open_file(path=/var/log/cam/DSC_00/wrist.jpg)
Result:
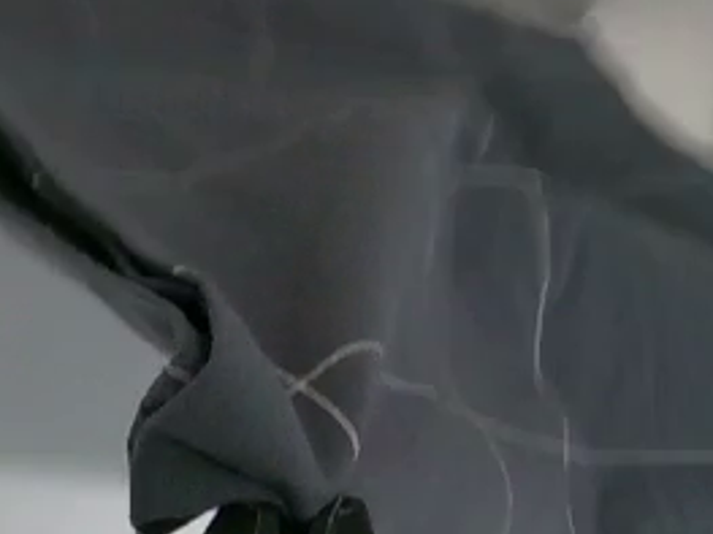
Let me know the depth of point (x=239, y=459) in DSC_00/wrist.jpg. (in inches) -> About 5.7 in
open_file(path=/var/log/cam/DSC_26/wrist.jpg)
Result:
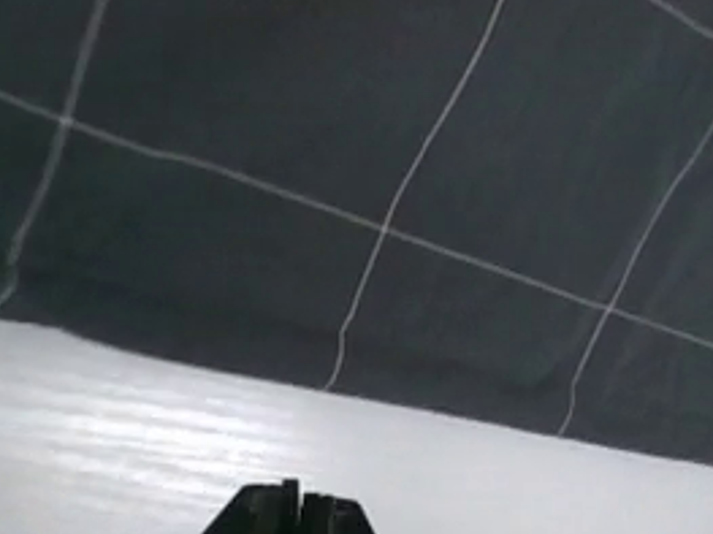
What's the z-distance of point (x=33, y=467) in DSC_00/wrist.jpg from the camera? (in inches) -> About 18.2 in
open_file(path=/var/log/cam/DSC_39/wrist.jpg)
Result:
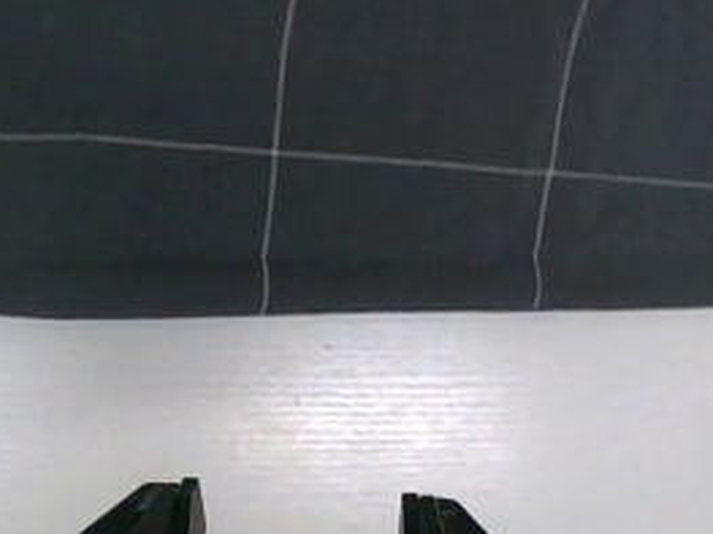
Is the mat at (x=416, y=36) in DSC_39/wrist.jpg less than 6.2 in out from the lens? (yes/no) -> No
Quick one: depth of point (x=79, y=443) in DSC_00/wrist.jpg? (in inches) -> About 18.9 in
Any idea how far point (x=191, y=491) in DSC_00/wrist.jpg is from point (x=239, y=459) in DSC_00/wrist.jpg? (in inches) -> About 0.3 in
